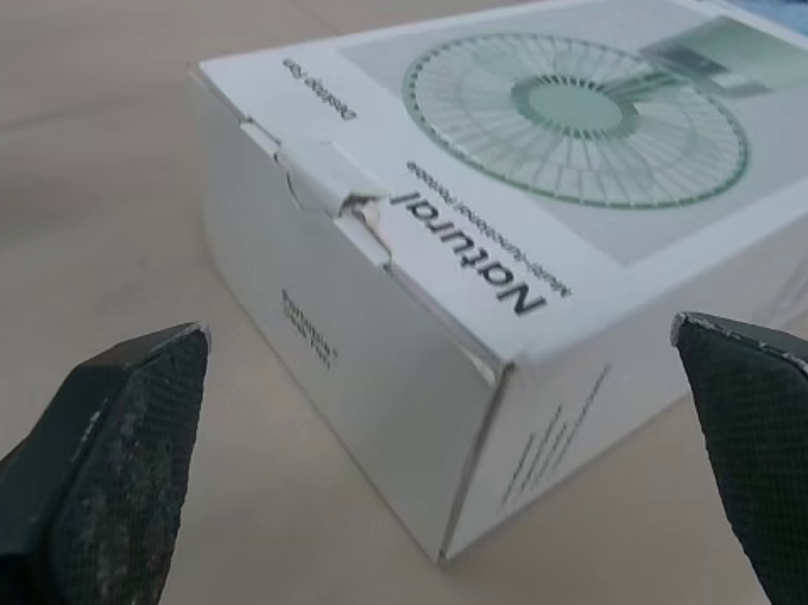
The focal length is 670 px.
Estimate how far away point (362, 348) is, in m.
0.178
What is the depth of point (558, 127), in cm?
20.4
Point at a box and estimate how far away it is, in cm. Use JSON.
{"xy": [467, 213], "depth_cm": 16.8}
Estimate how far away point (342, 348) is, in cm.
18.9
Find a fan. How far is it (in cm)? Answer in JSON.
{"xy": [573, 120], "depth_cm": 20.9}
